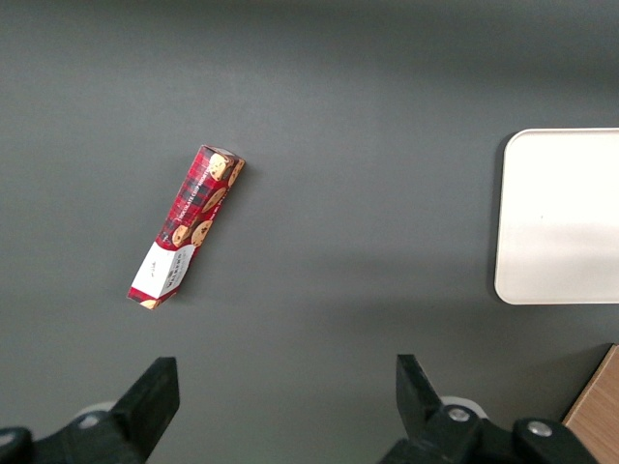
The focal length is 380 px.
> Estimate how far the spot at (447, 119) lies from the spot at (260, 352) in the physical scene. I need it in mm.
436
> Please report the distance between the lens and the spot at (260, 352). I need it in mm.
576
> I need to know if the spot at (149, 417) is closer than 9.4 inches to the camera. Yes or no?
Yes
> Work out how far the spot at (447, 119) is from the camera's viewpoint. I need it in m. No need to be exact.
0.52
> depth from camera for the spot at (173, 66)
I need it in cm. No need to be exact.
50
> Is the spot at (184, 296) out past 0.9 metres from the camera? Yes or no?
No
